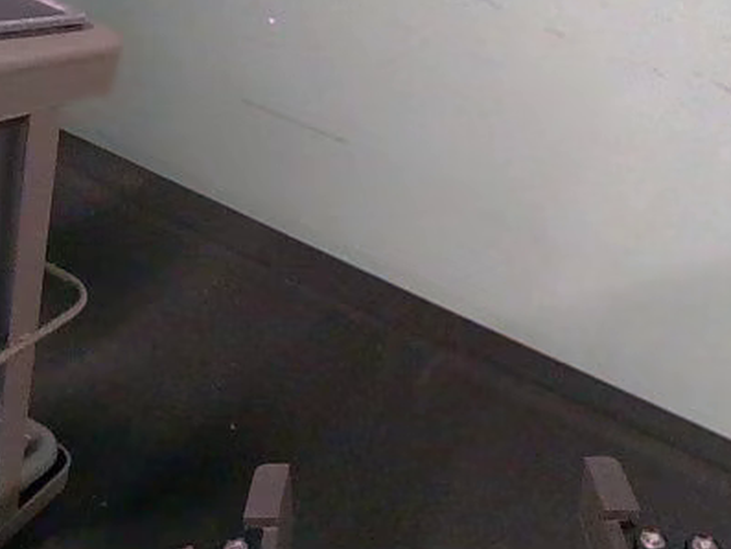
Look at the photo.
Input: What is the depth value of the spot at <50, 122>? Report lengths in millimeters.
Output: 172
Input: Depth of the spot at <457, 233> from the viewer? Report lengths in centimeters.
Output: 72.7
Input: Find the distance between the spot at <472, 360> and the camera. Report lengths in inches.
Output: 15.5
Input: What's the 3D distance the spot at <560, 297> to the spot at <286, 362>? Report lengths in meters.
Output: 0.436
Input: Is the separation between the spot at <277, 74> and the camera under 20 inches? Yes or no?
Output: No
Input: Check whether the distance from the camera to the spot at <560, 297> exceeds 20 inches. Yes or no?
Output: Yes
